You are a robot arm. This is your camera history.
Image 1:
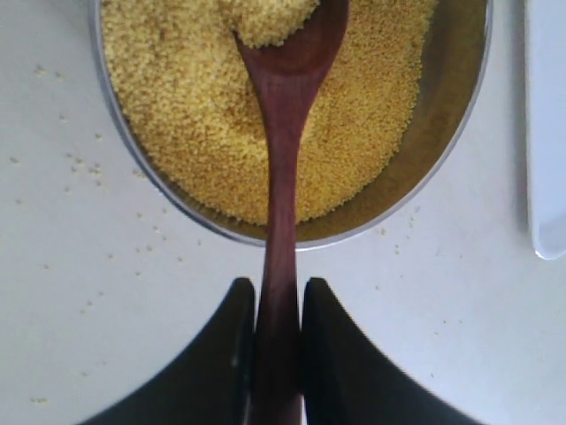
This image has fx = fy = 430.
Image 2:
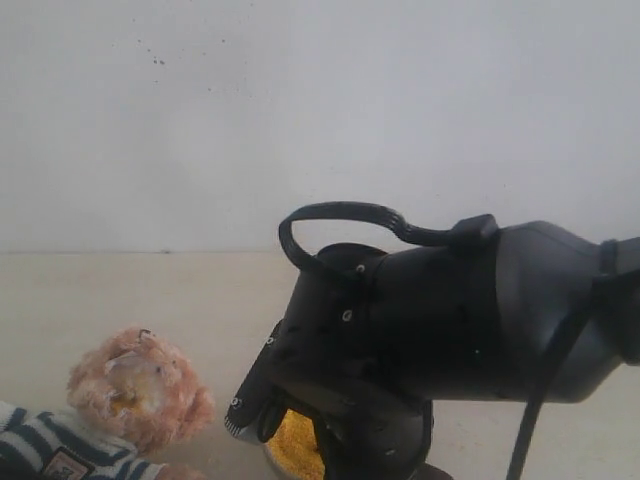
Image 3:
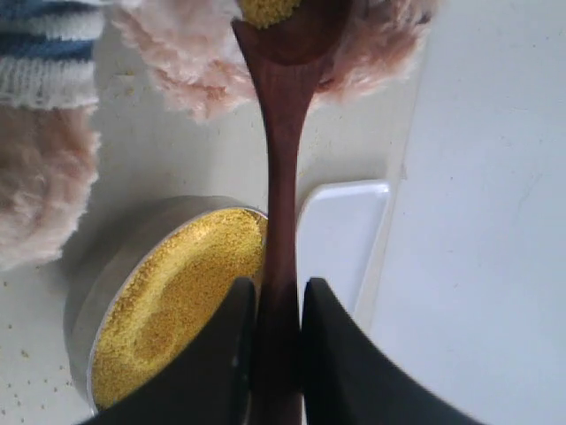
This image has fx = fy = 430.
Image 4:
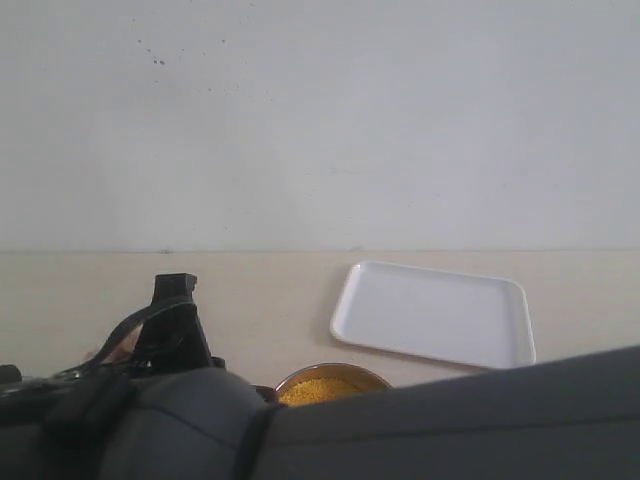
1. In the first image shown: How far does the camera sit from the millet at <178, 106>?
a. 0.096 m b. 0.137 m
b
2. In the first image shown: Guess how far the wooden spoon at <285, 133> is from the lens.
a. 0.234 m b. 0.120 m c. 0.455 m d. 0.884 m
b
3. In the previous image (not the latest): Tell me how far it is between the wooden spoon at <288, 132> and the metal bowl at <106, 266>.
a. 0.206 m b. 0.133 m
b
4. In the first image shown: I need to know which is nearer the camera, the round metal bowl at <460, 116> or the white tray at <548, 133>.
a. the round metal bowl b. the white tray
a
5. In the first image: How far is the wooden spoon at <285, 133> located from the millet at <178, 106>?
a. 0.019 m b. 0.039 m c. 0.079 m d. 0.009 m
b
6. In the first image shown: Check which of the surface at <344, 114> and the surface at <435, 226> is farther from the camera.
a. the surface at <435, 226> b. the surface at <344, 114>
a
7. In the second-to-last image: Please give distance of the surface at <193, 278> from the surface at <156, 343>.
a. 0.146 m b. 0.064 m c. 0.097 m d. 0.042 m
d
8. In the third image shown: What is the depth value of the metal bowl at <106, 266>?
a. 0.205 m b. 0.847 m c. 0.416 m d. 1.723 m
a
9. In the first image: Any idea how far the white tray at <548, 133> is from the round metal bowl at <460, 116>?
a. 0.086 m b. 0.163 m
b
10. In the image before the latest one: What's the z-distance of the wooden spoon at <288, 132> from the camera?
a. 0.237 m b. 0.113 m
b
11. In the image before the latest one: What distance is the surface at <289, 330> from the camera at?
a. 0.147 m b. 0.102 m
b
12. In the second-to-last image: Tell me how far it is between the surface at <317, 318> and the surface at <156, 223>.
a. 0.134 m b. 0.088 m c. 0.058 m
a
